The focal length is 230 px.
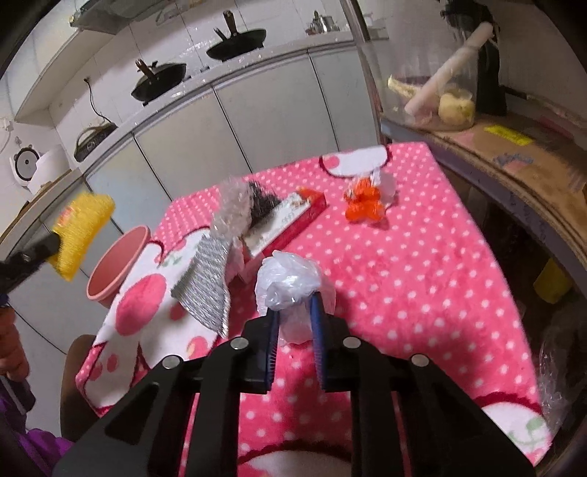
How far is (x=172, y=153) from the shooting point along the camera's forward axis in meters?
0.793

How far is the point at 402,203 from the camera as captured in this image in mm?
241

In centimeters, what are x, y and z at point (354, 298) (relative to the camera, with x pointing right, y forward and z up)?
(5.1, 18.0, -4.7)

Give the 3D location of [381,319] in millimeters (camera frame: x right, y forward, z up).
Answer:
(67, 157, -60)

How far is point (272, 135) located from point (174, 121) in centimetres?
41.1

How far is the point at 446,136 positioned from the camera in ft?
0.854

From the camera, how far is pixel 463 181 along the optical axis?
26.3cm

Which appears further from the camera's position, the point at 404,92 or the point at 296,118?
the point at 296,118

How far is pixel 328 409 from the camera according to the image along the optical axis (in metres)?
0.119

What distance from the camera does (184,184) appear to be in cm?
89.3

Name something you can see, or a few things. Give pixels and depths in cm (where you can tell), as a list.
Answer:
- red box [290, 224]: 24.5 cm
- orange wrapper [365, 206]: 22.2 cm
- silver wrapper [209, 286]: 18.6 cm
- crumpled clear plastic bag [290, 283]

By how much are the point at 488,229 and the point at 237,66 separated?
3.195ft

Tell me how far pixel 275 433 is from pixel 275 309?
9.8 cm

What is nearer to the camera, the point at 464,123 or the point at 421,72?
the point at 464,123

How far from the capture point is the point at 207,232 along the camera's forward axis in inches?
12.99

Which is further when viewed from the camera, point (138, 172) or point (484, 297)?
point (138, 172)

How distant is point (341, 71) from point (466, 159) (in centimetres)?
75.5

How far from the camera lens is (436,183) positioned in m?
0.235
